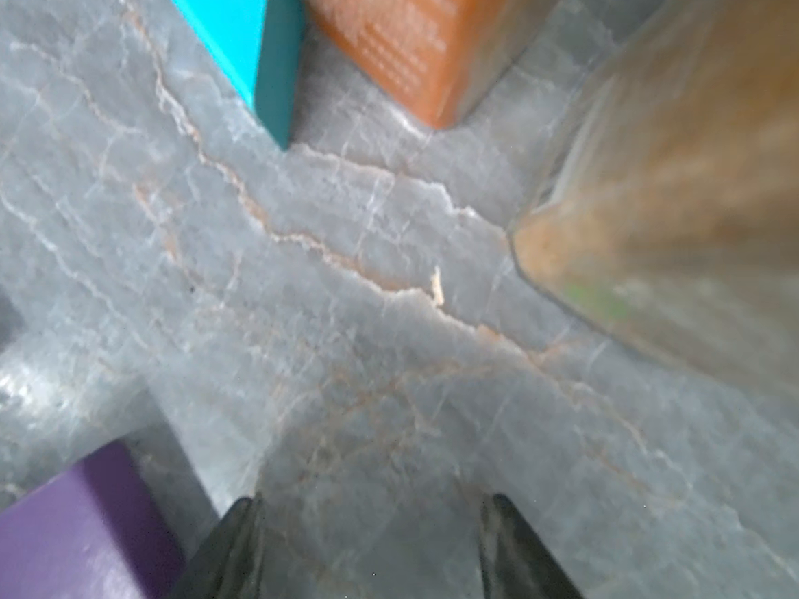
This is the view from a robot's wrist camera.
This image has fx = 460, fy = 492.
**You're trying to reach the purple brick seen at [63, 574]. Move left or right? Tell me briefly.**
That's left.

